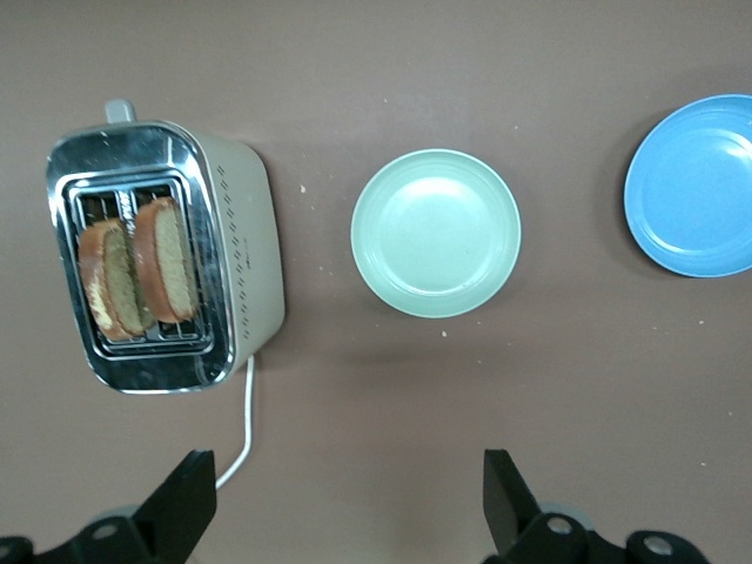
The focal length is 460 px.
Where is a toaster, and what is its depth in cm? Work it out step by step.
Pixel: (108, 169)
Endpoints: (146, 122), (192, 389)
Size in pixels = sqrt((192 - 146)**2 + (389 - 122)**2) = 271 px
Real size ~ 24.3 cm
Distance = focal length * real size / size in pixels = 460 * 24.3 / 271 = 41.2 cm
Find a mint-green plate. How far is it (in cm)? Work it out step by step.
Pixel: (437, 232)
Endpoints: (351, 233), (521, 233)
Size in pixels = 521 - 351 = 170 px
Real size ~ 19.9 cm
Distance = focal length * real size / size in pixels = 460 * 19.9 / 170 = 53.8 cm
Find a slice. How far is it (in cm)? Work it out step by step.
Pixel: (160, 246)
Endpoints: (150, 202), (175, 322)
Size in pixels = sqrt((175 - 150)**2 + (322 - 202)**2) = 123 px
Real size ~ 10.1 cm
Distance = focal length * real size / size in pixels = 460 * 10.1 / 123 = 37.8 cm
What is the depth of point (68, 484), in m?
0.687
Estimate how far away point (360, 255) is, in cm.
55.4
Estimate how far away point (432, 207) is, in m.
0.548
